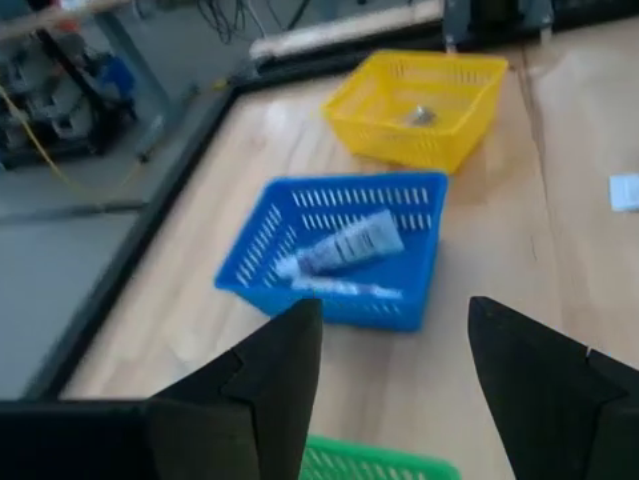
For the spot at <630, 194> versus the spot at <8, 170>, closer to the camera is the spot at <630, 194>.
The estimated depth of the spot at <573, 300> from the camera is 265 mm.
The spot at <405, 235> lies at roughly 348 mm from the camera.
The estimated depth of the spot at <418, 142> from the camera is 363 mm.
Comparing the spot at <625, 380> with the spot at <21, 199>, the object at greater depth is the spot at <21, 199>.
